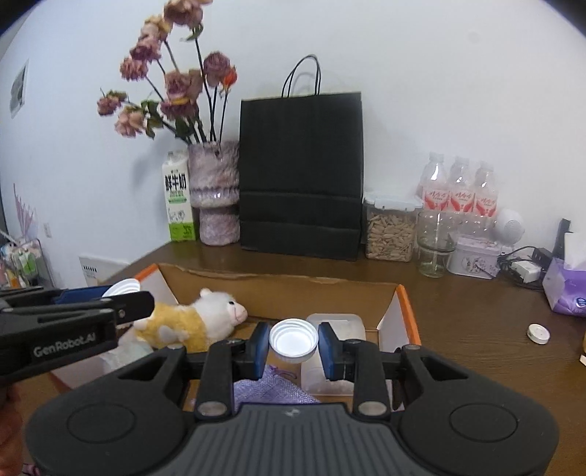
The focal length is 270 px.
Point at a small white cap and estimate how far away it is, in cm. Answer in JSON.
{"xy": [292, 338], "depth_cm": 12.4}
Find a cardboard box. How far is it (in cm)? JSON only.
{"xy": [271, 298], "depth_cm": 33.7}
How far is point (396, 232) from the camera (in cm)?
50.1
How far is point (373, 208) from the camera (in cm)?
49.5
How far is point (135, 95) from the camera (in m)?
0.63
